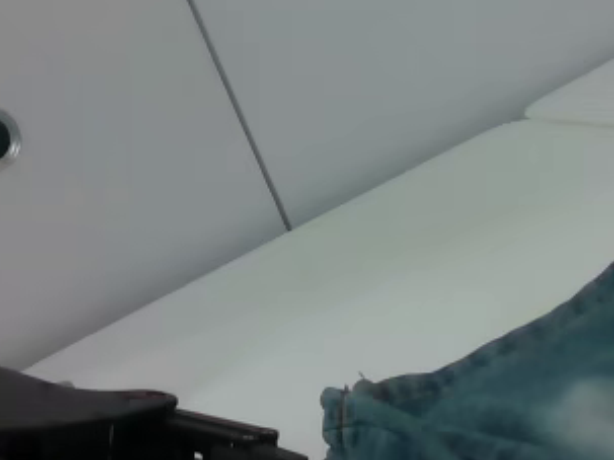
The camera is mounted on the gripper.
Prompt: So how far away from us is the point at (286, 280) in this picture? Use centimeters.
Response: 80.4 centimeters

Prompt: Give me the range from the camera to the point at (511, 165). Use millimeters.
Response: 838 millimeters

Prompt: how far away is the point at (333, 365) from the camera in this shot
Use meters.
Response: 0.648 meters

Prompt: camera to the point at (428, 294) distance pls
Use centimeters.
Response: 68.3 centimeters

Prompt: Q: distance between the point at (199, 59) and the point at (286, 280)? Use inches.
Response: 6.9 inches

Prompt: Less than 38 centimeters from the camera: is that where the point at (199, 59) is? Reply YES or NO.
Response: NO

